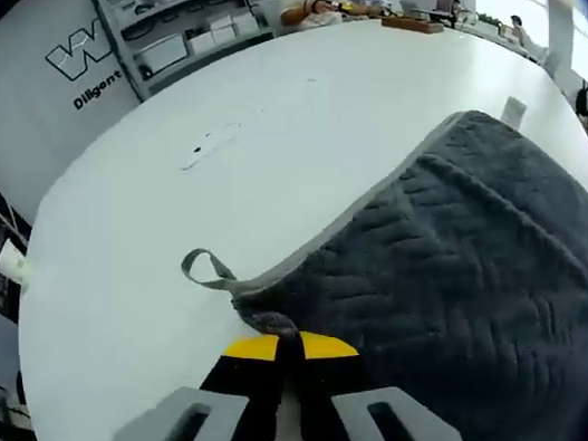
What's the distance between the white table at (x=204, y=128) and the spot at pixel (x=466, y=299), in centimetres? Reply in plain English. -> A straight line from the white table at (x=204, y=128) to the spot at pixel (x=466, y=299) would be 36.4 centimetres long.
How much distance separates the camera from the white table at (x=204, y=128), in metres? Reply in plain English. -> The distance from the camera to the white table at (x=204, y=128) is 0.316 metres.
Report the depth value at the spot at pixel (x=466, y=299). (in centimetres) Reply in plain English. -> The distance between the lens and the spot at pixel (x=466, y=299) is 10.6 centimetres.
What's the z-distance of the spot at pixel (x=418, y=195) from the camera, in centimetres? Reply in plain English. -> From where the picture was taken, the spot at pixel (x=418, y=195) is about 15.4 centimetres away.
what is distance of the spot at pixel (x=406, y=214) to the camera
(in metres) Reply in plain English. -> From where the picture was taken, the spot at pixel (x=406, y=214) is about 0.150 metres away.
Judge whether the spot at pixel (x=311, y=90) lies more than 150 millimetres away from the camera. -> yes
